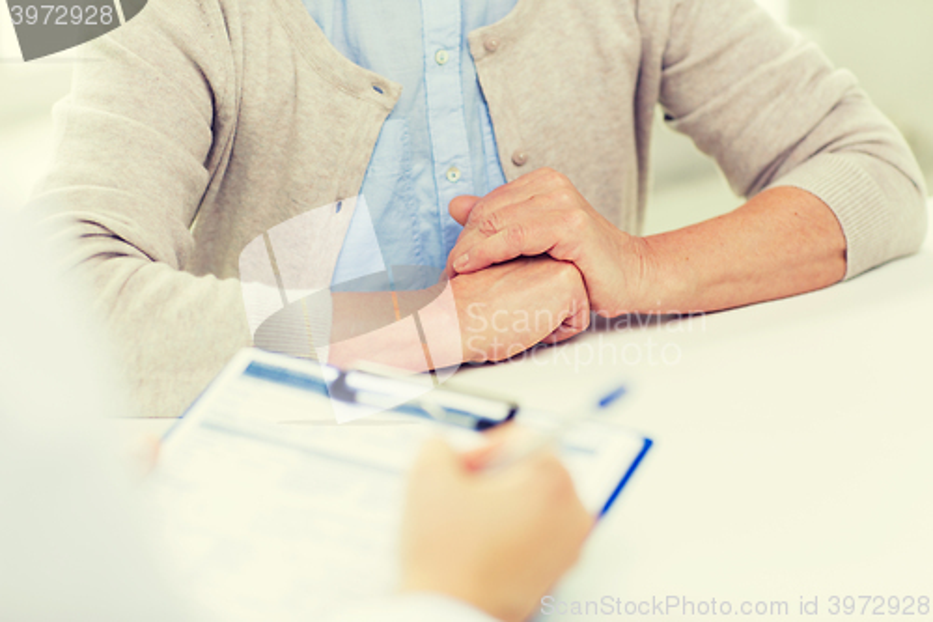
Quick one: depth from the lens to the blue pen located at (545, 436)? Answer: 46.6 centimeters from the camera.
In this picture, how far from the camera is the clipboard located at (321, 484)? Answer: Around 48.7 centimeters.
